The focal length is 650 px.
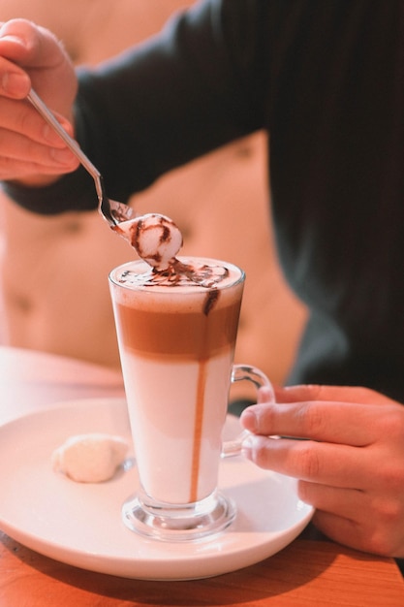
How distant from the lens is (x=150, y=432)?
48 cm

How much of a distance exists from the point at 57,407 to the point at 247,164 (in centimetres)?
76

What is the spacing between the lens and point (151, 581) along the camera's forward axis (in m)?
0.43

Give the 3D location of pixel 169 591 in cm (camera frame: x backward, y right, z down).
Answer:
(-42, -2, 19)

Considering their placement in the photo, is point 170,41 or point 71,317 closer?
point 170,41

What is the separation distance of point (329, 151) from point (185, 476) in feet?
1.88

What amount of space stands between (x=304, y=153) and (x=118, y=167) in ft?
0.90

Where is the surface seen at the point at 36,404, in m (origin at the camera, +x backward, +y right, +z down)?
(-0.77, -0.20, 0.12)

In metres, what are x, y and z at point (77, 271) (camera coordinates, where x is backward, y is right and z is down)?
(-1.37, -0.26, -0.07)

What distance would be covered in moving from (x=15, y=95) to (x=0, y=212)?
90 centimetres

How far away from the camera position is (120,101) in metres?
0.94

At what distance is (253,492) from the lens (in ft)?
1.74

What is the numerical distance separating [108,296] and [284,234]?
55cm

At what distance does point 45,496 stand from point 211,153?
720 mm

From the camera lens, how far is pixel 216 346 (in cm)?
46

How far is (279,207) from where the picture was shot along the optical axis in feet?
3.16

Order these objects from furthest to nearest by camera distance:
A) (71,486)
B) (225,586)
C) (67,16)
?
(67,16) → (71,486) → (225,586)

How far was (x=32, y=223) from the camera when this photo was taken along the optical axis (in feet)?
4.43

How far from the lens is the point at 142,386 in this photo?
47 centimetres

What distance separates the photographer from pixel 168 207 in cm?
130

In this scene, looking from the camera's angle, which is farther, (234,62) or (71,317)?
(71,317)

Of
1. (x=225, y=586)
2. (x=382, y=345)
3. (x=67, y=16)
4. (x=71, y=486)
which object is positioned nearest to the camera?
(x=225, y=586)

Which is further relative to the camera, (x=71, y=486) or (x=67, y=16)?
(x=67, y=16)
